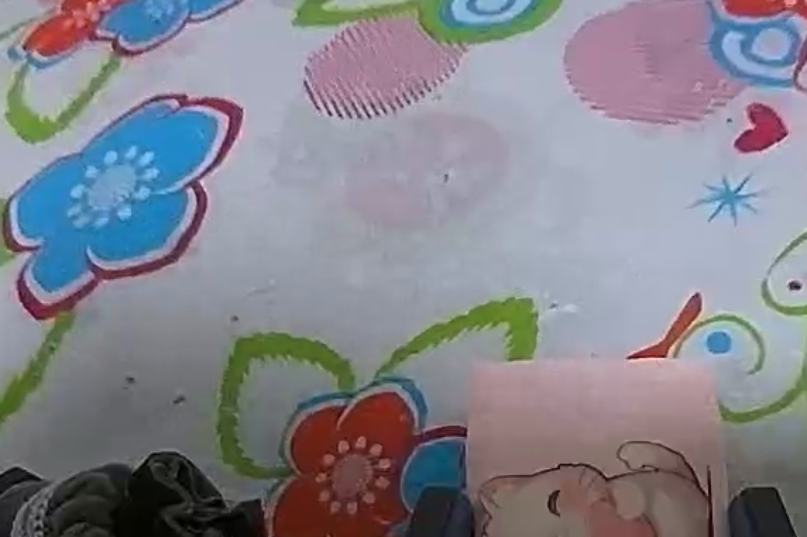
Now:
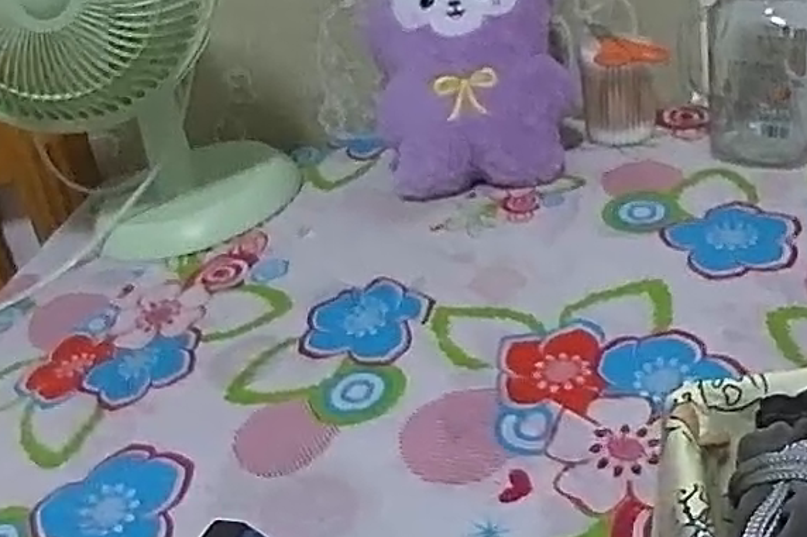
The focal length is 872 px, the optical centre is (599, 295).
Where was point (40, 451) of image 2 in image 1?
[30, 122]
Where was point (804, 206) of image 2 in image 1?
out of view
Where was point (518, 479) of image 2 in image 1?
[762, 118]
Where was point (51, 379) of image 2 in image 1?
[56, 34]
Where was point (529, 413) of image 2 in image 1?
[762, 30]
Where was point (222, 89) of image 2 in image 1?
out of view
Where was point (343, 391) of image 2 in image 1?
[470, 1]
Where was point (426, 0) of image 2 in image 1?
out of view
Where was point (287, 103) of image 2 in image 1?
out of view
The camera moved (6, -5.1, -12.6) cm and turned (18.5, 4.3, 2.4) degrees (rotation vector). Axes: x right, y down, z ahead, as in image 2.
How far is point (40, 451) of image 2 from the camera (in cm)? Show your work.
In image 1: (30, 122)
Lens distortion: too large to triangulate
Depth ≈ 38.9 cm
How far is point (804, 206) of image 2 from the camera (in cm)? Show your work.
In image 1: out of view, so can't triangulate
Depth ≈ 55.0 cm
